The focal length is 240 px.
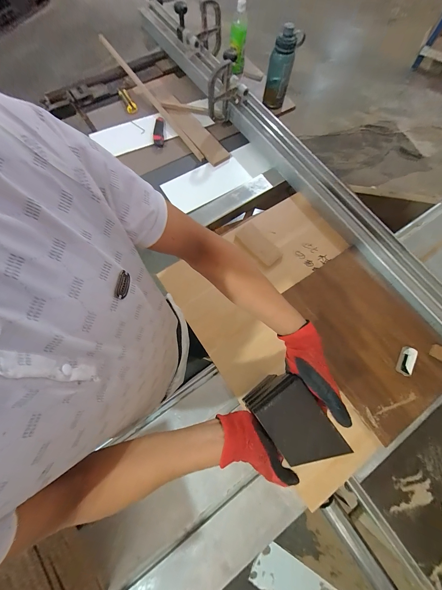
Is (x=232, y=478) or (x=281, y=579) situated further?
(x=281, y=579)

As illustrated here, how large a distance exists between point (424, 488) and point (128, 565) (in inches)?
26.44

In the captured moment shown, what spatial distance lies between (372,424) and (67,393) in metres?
0.645

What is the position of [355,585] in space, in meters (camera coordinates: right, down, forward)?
(0.607, 1.305, 1.068)

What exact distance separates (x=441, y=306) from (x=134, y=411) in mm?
760

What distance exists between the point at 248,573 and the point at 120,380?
1.432 m

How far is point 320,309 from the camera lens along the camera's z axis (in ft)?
2.082

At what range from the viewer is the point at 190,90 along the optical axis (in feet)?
3.464

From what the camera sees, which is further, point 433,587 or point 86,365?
point 433,587

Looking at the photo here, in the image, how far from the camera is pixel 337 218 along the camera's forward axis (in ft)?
2.356

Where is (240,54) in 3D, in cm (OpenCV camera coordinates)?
(8.4, -101.4, 100.1)

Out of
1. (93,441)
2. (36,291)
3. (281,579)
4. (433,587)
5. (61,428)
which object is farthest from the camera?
(281,579)

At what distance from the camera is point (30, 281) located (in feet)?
0.607

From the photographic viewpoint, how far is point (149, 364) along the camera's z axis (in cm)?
35.9

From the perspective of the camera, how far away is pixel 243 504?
0.548 metres

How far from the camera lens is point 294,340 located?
1.281 feet

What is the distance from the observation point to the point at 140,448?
35.3 centimetres

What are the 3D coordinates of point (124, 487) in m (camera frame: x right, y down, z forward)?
(-0.134, 0.267, 0.329)

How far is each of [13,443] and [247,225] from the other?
26.78 inches

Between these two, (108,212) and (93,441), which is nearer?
(108,212)

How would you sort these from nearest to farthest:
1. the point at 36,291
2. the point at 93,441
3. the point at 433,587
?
the point at 36,291 → the point at 93,441 → the point at 433,587

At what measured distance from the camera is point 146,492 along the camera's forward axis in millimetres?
338

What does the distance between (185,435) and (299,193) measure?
0.741 metres
